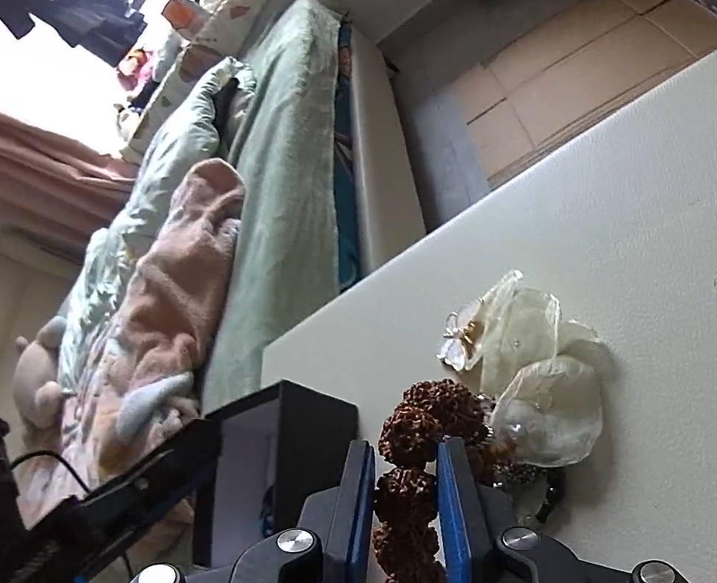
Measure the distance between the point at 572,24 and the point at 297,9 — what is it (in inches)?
30.45

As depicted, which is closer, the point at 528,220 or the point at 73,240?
the point at 528,220

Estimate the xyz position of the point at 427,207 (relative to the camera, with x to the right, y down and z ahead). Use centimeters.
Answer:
(16.1, -19.9, 105.2)

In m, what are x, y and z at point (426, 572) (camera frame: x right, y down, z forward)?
(0.017, 0.073, 0.101)

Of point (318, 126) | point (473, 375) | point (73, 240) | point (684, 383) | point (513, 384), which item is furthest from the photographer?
point (73, 240)

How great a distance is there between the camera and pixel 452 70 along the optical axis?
1.243 meters

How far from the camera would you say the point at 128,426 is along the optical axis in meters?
0.425

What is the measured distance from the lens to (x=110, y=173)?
1.798 metres

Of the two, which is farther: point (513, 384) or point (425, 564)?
point (513, 384)

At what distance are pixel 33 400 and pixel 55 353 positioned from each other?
7.39 inches

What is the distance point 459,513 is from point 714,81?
0.251 m

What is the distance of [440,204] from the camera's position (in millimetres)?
1027

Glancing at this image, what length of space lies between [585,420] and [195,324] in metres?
0.445

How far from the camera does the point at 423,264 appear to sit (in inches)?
11.53

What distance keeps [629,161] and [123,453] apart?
0.512 meters

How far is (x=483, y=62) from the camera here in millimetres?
1147

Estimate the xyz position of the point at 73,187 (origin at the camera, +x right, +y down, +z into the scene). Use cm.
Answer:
(-132.9, -51.4, 177.3)

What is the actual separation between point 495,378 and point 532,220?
0.095 meters

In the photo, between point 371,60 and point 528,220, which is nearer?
point 528,220

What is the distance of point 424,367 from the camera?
255 mm

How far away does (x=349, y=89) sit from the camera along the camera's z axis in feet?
3.349

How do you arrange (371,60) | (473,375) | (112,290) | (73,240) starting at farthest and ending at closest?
(73,240)
(371,60)
(112,290)
(473,375)

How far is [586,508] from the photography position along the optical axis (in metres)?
0.152
